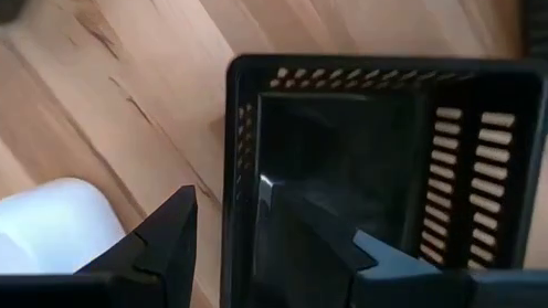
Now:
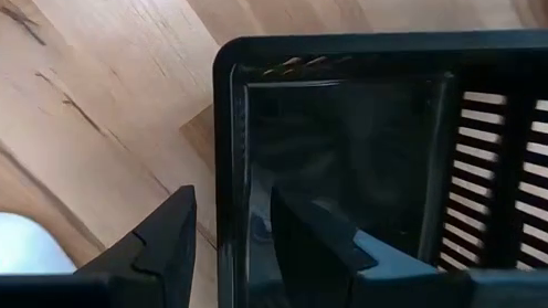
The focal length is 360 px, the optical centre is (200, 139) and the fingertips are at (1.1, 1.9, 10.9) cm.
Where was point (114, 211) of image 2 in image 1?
[154, 184]
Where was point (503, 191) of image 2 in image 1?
[460, 188]
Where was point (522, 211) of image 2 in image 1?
[473, 203]
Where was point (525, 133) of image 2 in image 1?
[479, 139]
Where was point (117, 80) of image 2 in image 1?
[165, 84]
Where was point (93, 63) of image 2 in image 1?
[149, 72]
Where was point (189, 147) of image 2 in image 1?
[214, 138]
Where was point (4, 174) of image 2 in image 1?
[79, 150]
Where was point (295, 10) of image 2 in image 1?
[299, 37]
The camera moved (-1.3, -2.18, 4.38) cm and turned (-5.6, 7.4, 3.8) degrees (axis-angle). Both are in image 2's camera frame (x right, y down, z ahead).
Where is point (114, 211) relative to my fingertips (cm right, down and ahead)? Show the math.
In image 1: (154, 184)
Lens distortion: small
Corrected for the turn = (154, 184) rotated by (5.6, -7.4, -3.8) degrees = (108, 154)
Shift in y = 154 - 211 = -57 px
Pixels from centre = 154 - 139 = 15 px
Depth = (focal length × move down - pixels from centre × move ahead) / shift = (360 × (-2.18) - 15 × 4.38) / (-57) = (-784.8 - 65.7) / (-57) = -850.5 / (-57) = 14.9 cm
Right of the camera = (x - centre x) × depth / focal length = (114 - 200) × 14.9 / 360 = -3.6 cm
Down from the camera = (y - centre y) × depth / focal length = (211 - 139) × 14.9 / 360 = 3.0 cm
From the fingertips = (right, down, depth) - fingertips = (-3.6, 3.0, 14.9) - (1.1, 1.9, 10.9) = (-4.7, 1.1, 4.0) cm
Would closing now pinch that exact spot? no
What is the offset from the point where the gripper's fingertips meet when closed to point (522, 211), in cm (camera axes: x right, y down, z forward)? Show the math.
In image 1: (473, 203)
Lens distortion: small
Corrected for the turn = (473, 203) rotated by (5.6, -7.4, -3.8) degrees = (406, 148)
Shift in x = 406 - 522 = -116 px
Pixels from centre = 406 - 200 = 206 px
Depth = (focal length × move right - pixels from centre × move ahead) / shift = (360 × (-1.3) - 206 × 4.38) / (-116) = (-468 - 902.28) / (-116) = -1370.28 / (-116) = 11.8 cm
Right of the camera ≈ 10.7 cm
Down from the camera ≈ 2.4 cm
From the fingertips = (right, down, depth) - fingertips = (10.7, 2.4, 11.8) - (1.1, 1.9, 10.9) = (9.6, 0.5, 0.9) cm
Would closing now pinch that exact spot? no
